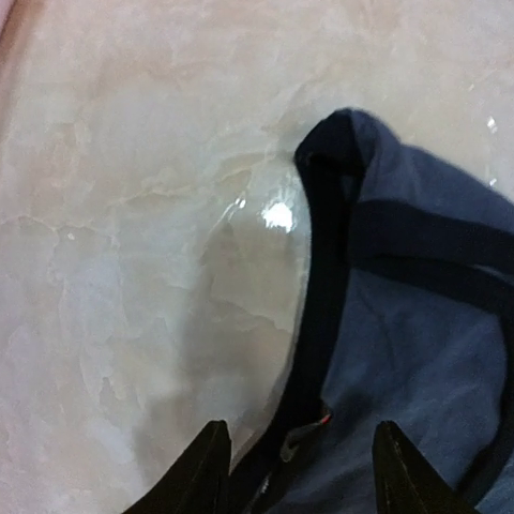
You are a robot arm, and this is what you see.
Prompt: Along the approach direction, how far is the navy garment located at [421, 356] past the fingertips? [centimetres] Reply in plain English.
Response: Still 4.7 cm.

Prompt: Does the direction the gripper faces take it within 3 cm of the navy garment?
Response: No

